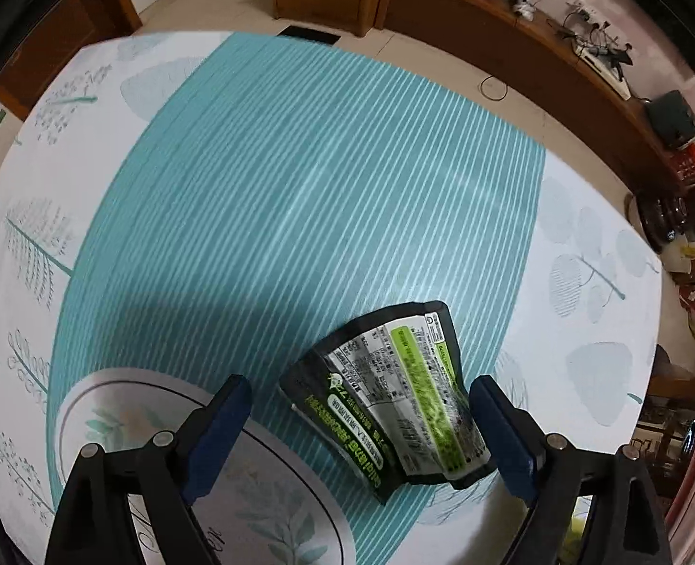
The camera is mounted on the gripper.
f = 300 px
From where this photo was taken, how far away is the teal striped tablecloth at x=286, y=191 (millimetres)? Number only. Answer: 130
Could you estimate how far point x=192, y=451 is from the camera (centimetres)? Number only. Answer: 6.5
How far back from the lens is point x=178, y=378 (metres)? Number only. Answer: 0.114
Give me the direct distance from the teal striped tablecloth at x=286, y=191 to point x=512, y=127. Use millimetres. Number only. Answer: 144
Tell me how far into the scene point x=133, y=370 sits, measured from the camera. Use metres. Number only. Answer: 0.112
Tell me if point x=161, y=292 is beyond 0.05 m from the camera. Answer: Yes
